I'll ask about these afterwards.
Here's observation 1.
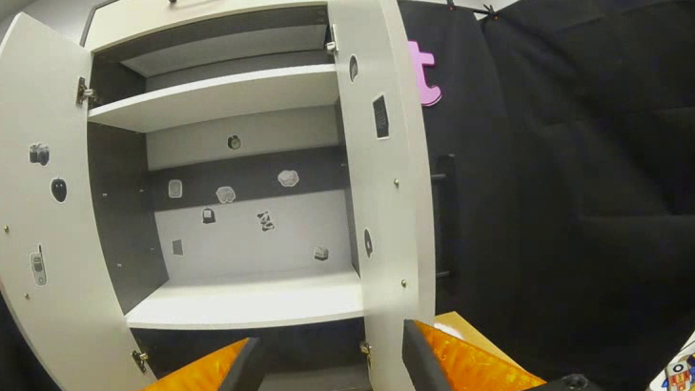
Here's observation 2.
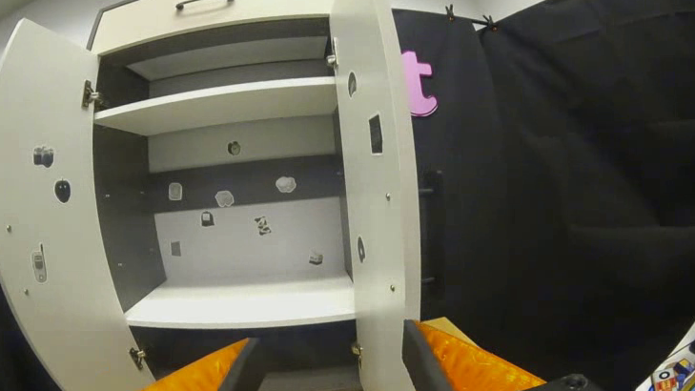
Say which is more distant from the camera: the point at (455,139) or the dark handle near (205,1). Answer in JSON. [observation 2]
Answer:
{"estimate": "point at (455,139)"}
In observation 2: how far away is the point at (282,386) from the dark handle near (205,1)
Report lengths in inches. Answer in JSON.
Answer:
{"estimate_in": 37.5}
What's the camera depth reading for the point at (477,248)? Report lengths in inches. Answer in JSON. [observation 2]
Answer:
{"estimate_in": 42.5}
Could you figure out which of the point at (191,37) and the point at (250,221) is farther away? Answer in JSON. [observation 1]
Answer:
{"estimate": "point at (250,221)"}
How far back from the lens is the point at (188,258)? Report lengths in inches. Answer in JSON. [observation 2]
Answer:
{"estimate_in": 29.3}
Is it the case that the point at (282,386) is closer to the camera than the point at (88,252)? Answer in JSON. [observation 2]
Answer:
{"estimate": false}
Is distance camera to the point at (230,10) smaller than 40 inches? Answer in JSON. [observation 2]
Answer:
{"estimate": true}
